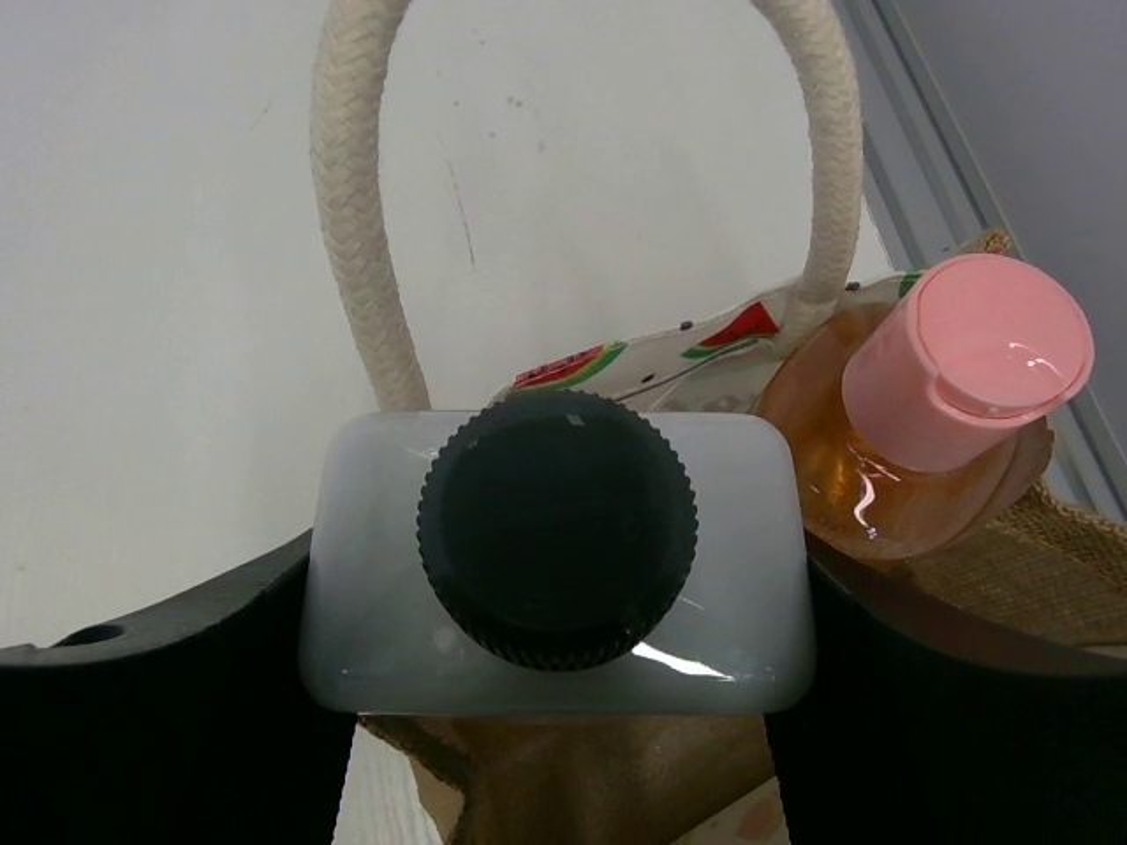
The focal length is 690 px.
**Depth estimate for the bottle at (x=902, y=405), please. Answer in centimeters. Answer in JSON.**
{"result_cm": 11.1}

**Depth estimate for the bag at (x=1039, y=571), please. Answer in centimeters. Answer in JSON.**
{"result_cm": 17.7}

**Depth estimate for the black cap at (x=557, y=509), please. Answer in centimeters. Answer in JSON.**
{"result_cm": 9.4}

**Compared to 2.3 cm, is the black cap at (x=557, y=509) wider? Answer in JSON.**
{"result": true}

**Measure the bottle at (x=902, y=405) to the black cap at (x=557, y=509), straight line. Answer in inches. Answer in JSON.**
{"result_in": 2.4}

